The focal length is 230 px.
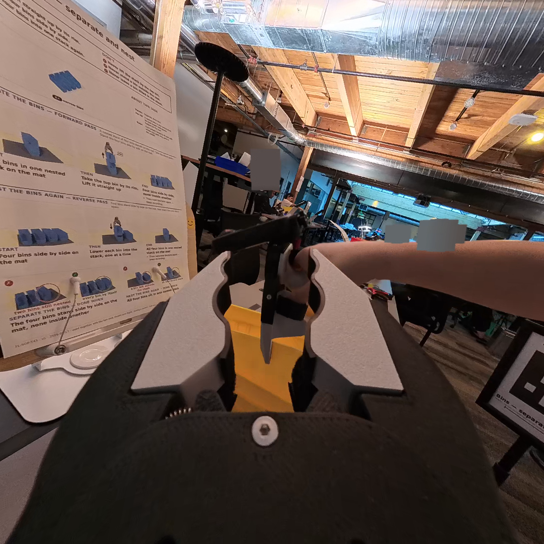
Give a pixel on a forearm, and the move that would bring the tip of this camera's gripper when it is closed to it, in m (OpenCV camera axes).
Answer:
(427, 273), offset (0.183, 0.016, 0.115)

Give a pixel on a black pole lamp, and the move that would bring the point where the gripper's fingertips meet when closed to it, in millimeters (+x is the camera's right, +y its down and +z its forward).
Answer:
[207,143], offset (-527, -1045, 1725)

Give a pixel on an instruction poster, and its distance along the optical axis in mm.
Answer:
(82,191), 312 mm

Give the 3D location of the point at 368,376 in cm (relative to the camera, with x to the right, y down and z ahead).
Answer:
(2.7, 3.0, 6.5)

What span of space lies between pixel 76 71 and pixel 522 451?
1296 mm

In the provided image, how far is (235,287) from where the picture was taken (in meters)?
0.98

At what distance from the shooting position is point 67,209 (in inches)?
11.74

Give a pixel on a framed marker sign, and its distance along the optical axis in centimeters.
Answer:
[523,388], 64.8 centimeters

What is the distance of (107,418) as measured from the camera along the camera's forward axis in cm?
5.6

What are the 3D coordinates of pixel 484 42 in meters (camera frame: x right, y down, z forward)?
(1.554, -1.672, 1.666)

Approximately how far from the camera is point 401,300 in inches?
87.76

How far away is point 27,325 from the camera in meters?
0.27

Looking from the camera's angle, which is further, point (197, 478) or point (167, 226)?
point (167, 226)

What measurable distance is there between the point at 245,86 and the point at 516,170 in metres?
5.60

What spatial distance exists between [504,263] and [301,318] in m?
0.22

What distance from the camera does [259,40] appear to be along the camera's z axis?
2.50m

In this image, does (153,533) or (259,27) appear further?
(259,27)

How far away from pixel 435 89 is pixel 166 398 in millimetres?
5280

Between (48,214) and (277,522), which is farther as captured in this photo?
(48,214)

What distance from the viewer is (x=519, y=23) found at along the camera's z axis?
5.006ft

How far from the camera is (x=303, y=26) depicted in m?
2.11
